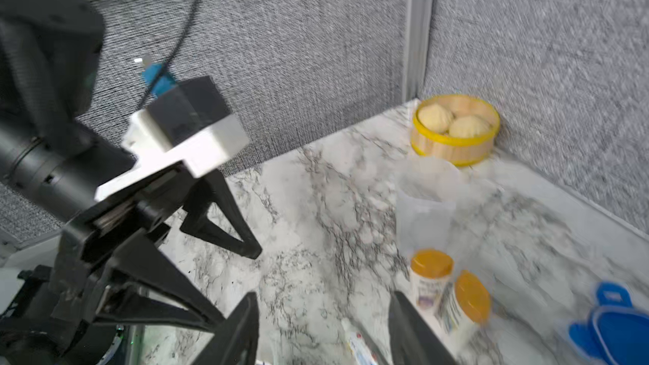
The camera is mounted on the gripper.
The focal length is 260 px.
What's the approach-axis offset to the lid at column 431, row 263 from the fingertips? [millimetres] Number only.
133

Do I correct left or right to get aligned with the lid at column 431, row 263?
right

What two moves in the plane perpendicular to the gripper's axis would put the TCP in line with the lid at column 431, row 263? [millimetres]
110 right, 119 down

